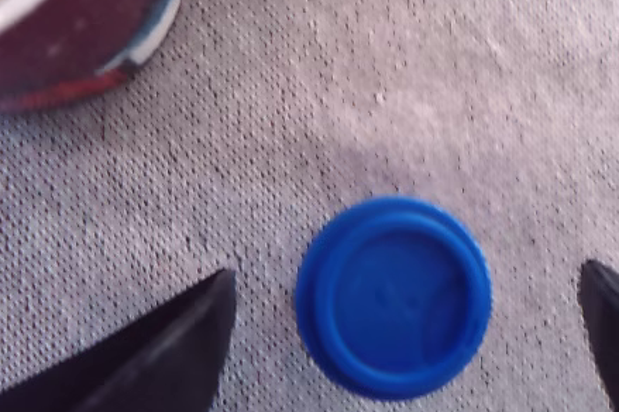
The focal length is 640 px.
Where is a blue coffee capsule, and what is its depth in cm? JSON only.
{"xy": [394, 298], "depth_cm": 11.5}
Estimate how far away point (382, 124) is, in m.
0.160
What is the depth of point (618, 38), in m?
0.173
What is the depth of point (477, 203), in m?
0.163
